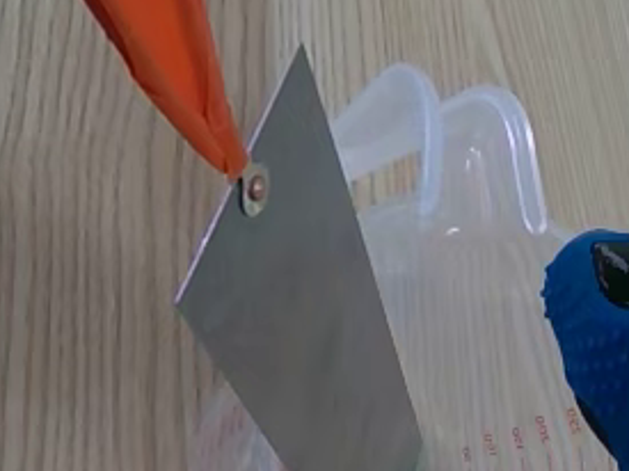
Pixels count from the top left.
depth of the spot at x=527, y=58
(Unit: mm) No need to be exact.
Answer:
318
If I drew a straight line from the spot at x=623, y=270 to the spot at x=193, y=282, how long would it be in mm? No need to be exact.
Answer:
51
I'd like the distance from the camera to the spot at x=378, y=332. (Unit: mm) No need to be exact.
Answer:
186
Is the spot at x=193, y=282 at less than 70 millimeters from the camera? Return a boolean.
Answer:
false
Would the spot at x=623, y=270 be more than 200 millimeters from the camera in this shot? Return a boolean.
Answer:
false
dist the spot at x=323, y=12 to the spot at x=600, y=353 in mm? No need to be exact.
Answer:
206
